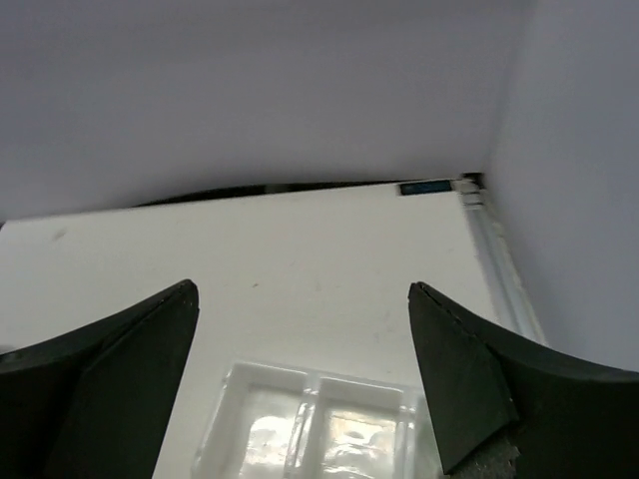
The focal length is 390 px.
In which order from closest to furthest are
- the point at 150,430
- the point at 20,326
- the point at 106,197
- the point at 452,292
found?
the point at 150,430
the point at 452,292
the point at 20,326
the point at 106,197

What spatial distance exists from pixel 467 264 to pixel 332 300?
0.777 feet

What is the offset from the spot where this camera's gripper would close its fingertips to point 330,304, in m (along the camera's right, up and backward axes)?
(0.025, -0.082, -0.500)

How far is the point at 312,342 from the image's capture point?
613 millimetres

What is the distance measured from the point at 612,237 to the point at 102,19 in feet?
2.343

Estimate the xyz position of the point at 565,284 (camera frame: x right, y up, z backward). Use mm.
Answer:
(330, -53, -520)

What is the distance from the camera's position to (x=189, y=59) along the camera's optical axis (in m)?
0.607

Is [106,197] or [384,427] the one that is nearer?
[384,427]

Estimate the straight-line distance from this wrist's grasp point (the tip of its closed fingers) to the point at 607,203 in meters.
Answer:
0.417

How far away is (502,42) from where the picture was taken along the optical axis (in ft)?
1.929

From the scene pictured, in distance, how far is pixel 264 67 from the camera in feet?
2.037

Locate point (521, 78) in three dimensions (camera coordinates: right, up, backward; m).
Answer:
(0.291, 0.242, -0.559)

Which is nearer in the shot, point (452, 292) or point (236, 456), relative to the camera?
point (236, 456)

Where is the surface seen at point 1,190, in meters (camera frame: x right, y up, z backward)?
(-0.648, 0.113, -0.787)

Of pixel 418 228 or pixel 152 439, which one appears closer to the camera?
pixel 152 439

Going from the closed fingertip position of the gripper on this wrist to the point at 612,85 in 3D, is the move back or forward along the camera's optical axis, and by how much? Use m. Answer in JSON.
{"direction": "forward", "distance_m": 0.238}

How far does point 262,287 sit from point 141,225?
1.069ft

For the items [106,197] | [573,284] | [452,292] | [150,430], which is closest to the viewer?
[150,430]

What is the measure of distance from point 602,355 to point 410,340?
9.44 inches

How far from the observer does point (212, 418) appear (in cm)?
49.1

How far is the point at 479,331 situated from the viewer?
93 millimetres

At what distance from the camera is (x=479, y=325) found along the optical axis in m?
0.098

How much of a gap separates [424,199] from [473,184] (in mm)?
119

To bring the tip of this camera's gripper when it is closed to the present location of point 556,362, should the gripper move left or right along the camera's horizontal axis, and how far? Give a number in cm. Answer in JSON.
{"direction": "right", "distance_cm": 5.1}

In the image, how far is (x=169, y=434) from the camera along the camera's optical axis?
558 mm

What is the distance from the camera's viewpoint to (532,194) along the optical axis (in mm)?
574

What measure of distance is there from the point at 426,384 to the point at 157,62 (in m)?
0.655
